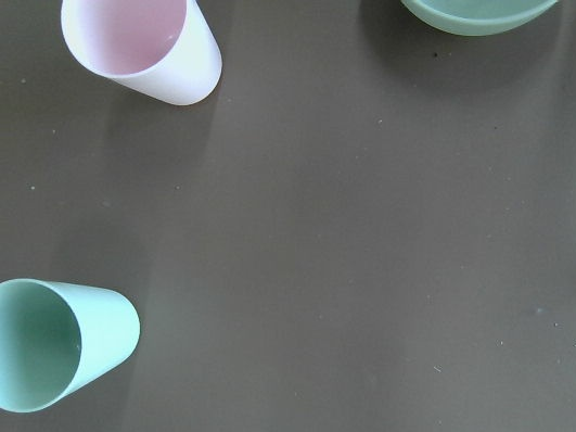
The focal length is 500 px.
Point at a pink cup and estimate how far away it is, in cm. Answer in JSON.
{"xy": [153, 46], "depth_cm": 35.9}
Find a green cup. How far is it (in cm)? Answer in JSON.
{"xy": [66, 333], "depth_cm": 36.1}
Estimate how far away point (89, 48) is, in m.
0.299
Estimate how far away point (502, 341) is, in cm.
33.6
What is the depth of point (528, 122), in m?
0.337
